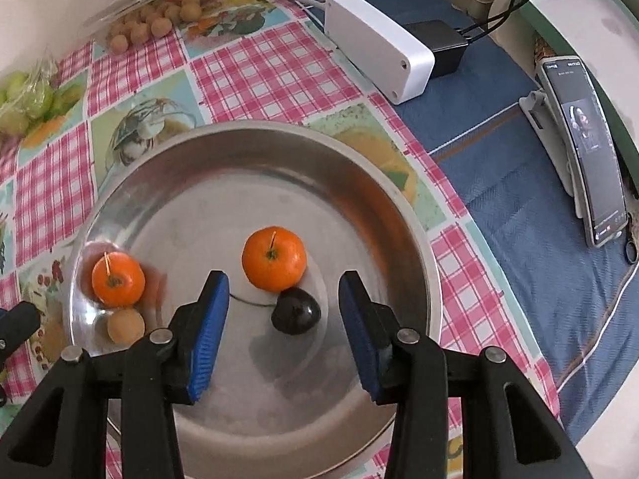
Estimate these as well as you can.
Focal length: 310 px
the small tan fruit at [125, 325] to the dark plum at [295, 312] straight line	109 millimetres
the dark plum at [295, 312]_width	26 millimetres
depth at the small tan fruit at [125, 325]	164 millimetres
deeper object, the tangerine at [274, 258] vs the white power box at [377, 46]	the white power box
